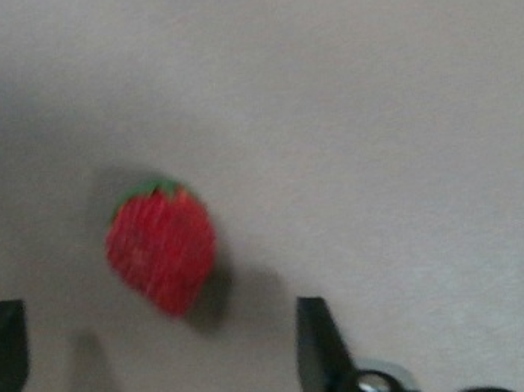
Estimate how far from the lens the red strawberry at 161,232 is.
Answer:
Around 0.168 metres
How far should the jaws open to grab the red strawberry at 161,232?
Answer:
Around 0.033 metres
